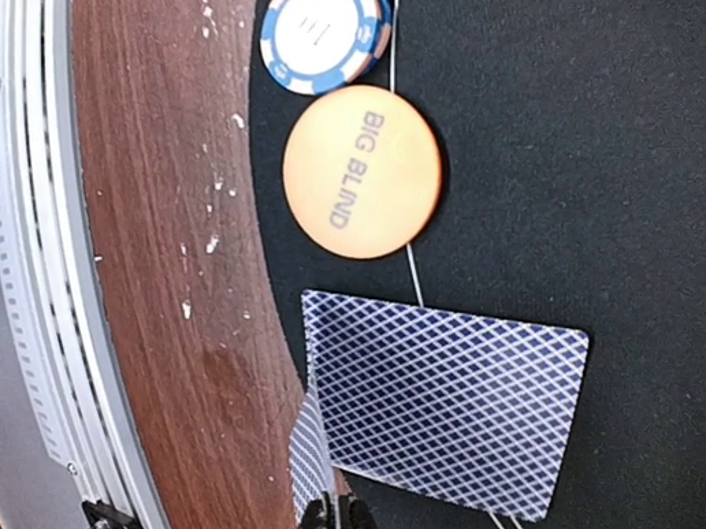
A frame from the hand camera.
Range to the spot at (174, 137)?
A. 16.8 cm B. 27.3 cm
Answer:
A. 16.8 cm
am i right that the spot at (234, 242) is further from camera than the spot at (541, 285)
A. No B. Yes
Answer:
B. Yes
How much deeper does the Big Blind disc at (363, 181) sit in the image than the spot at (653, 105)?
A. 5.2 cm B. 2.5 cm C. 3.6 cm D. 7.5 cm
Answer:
C. 3.6 cm
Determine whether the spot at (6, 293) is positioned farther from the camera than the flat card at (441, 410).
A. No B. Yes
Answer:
B. Yes
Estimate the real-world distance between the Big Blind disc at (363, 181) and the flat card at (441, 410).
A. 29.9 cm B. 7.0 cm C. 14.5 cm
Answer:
B. 7.0 cm
